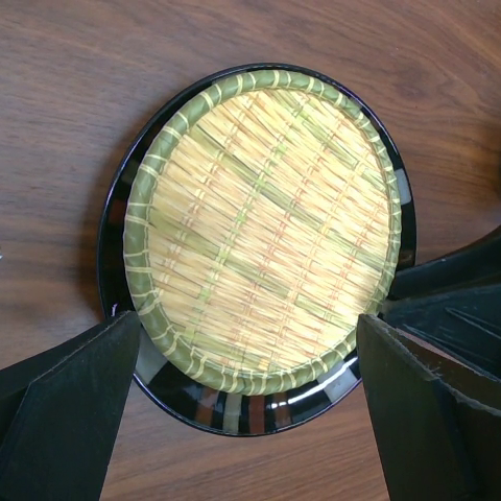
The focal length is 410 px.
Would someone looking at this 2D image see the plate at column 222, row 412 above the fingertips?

No.

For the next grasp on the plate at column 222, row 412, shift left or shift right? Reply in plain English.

Compared with the jaws, the plate is off to the left.

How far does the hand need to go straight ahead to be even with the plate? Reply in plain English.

The fingertips would come level with the plate after a forward move of 0.9 centimetres.

